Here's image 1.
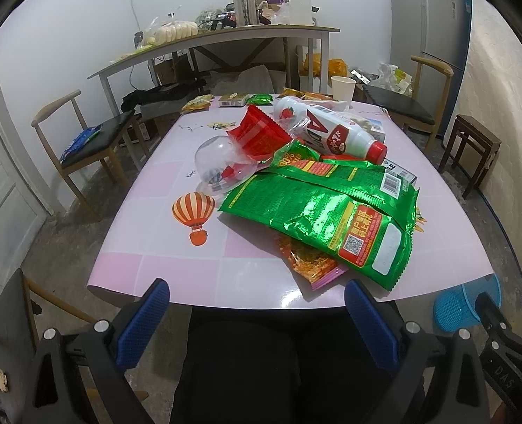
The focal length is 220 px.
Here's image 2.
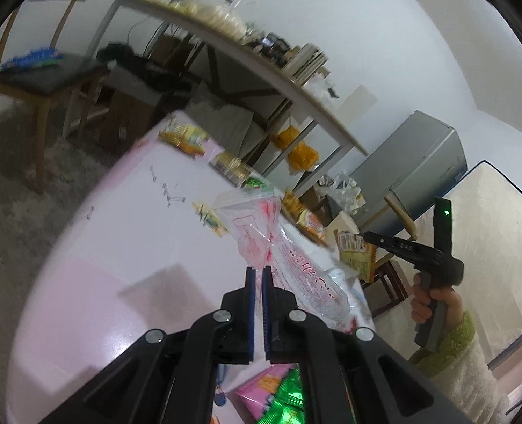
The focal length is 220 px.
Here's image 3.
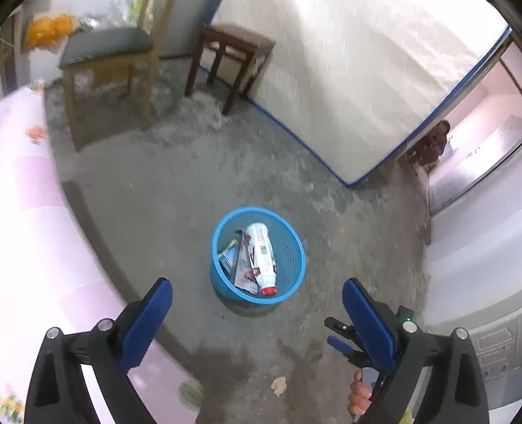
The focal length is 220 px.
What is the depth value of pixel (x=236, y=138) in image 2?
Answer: about 1.197 meters
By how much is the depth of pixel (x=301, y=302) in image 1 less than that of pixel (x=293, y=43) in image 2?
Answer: 1.240 meters
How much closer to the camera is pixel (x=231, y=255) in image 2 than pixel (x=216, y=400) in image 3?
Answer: 0.172 meters
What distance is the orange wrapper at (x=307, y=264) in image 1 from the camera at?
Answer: about 0.193 meters
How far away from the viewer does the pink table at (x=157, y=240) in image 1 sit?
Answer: about 0.243 meters
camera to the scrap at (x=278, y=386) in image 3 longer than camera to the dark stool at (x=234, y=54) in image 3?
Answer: nope
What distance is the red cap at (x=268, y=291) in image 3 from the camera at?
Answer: about 0.489 meters
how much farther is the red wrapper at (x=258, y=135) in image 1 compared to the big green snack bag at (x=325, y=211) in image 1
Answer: about 0.057 meters
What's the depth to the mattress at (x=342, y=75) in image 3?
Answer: about 0.866 meters
